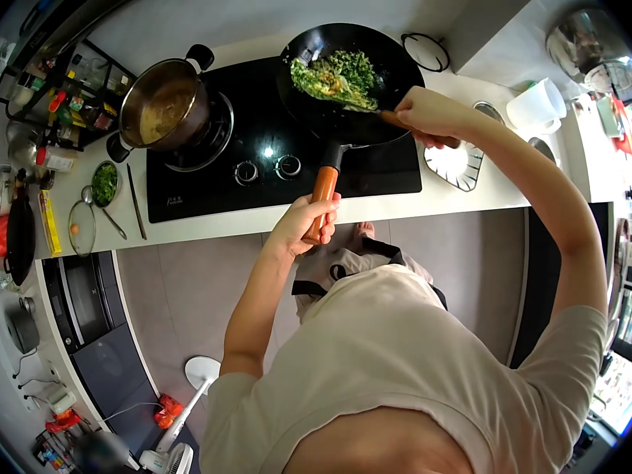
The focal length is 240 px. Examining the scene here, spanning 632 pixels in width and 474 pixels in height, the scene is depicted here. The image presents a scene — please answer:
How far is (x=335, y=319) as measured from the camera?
276 millimetres

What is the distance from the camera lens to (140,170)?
55.5 centimetres

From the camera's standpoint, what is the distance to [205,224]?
1.868 feet

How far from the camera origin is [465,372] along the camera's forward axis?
0.509 feet

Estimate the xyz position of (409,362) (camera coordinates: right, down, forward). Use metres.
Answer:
(0.081, 0.109, 0.179)

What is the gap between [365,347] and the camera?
0.210 meters

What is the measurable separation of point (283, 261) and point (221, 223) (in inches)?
10.48

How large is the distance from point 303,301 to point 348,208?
9.88 inches

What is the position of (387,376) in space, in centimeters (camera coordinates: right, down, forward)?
(6.0, 11.6, 17.2)

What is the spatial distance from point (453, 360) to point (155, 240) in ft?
2.355

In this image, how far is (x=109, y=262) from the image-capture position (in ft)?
4.072

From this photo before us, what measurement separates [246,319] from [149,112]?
53.7 cm

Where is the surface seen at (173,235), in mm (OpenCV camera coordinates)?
(-387, -3, 581)

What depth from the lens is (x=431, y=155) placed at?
0.572 m

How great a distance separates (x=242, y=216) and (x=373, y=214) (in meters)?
0.322

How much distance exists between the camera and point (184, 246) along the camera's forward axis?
136.5 cm

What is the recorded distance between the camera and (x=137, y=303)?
138.5 cm

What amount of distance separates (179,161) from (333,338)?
1.688 feet
